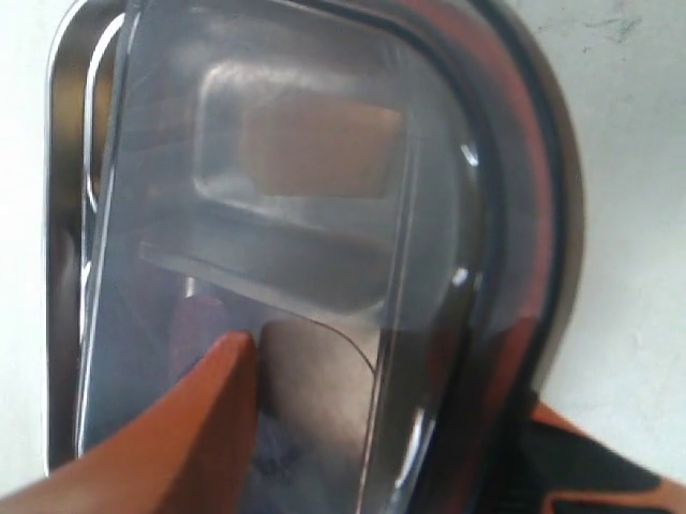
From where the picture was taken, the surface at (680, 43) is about 5.5 inches away.
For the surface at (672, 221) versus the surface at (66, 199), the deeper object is the surface at (66, 199).
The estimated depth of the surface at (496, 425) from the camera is 3.3 inches.
